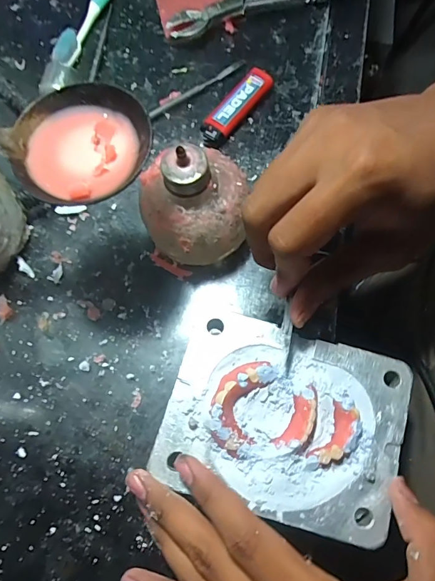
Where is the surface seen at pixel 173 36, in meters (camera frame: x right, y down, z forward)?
(-0.037, -0.215, 0.359)

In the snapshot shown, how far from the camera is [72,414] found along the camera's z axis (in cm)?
26.1

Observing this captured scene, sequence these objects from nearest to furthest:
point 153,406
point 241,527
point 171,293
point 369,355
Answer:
point 241,527
point 369,355
point 153,406
point 171,293

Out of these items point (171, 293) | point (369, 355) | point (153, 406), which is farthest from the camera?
point (171, 293)

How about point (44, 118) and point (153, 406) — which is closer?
point (44, 118)

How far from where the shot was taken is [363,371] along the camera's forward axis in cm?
23.0

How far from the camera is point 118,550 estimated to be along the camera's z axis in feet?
0.748

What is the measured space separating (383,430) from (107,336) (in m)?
0.196

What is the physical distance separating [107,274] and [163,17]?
0.829ft

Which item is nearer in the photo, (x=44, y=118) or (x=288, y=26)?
(x=44, y=118)

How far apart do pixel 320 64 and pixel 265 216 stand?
237mm

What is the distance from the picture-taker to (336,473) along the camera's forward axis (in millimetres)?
210

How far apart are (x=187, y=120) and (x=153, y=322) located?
0.177m

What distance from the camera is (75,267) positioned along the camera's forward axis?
29.9 centimetres

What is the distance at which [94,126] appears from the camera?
0.220m

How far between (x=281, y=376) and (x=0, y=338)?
8.03 inches

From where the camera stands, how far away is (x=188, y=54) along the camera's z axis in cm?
36.8

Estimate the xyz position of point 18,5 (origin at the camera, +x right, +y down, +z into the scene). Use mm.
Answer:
(-182, -258, 395)

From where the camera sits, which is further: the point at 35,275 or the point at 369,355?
the point at 35,275

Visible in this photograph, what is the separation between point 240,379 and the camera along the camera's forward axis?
0.724 feet

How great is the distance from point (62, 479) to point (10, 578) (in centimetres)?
6.4

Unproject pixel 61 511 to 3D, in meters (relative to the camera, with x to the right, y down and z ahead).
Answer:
(-0.101, 0.143, 0.238)

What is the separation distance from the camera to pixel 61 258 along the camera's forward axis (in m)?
0.300
